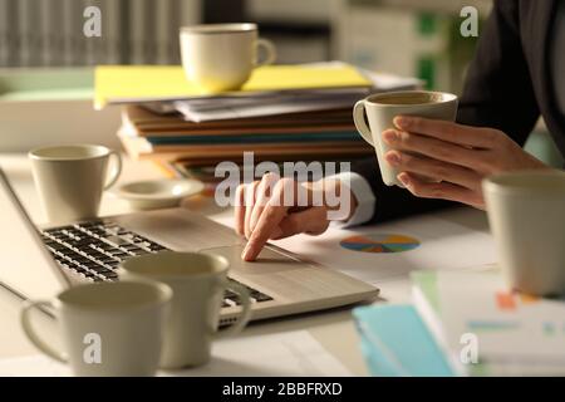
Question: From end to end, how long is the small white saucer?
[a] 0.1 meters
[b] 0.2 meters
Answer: a

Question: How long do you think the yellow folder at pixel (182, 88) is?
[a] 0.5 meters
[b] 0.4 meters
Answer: b

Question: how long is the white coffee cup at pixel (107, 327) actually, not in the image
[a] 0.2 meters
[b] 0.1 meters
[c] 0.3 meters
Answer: b

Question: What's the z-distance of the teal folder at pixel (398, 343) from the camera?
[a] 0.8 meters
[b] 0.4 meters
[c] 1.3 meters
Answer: c

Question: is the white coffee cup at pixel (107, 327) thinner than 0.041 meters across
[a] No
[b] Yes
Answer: a

